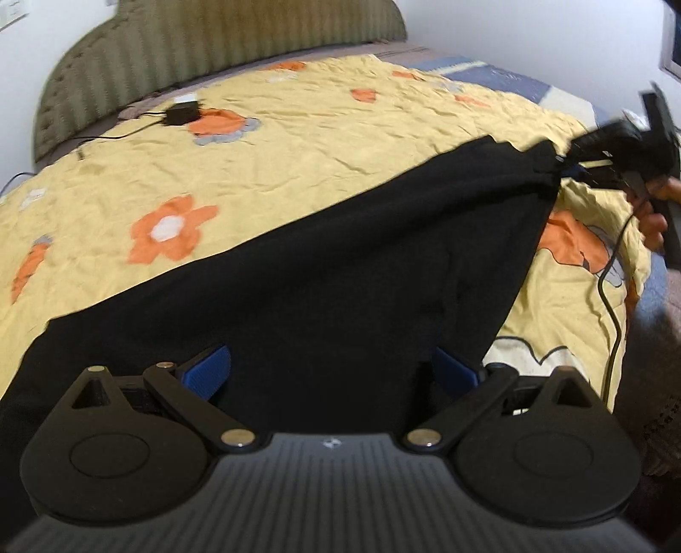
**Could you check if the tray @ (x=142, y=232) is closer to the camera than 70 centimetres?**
I can't see the tray here.

**Give an estimate of the distance between pixel (x=478, y=286) and the bed @ (x=298, y=141). [centimeters] Reply in plain English.**
Approximately 28.3 centimetres.

**Given the padded green headboard @ (x=213, y=47) and pixel (x=68, y=260), return the one farther from the camera. Reply in plain English.**
the padded green headboard @ (x=213, y=47)

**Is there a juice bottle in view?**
No.

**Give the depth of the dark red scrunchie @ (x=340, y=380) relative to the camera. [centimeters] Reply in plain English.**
I can't answer that: there isn't a dark red scrunchie in the photo.

